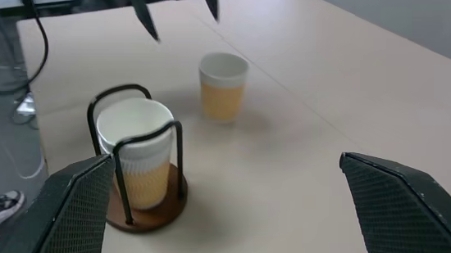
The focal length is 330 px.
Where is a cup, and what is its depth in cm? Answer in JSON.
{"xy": [224, 70], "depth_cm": 45.9}
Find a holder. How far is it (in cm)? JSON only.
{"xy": [152, 219], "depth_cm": 33.9}
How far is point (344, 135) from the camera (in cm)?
46.6
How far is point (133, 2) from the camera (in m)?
0.375
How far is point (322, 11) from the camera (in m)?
0.858
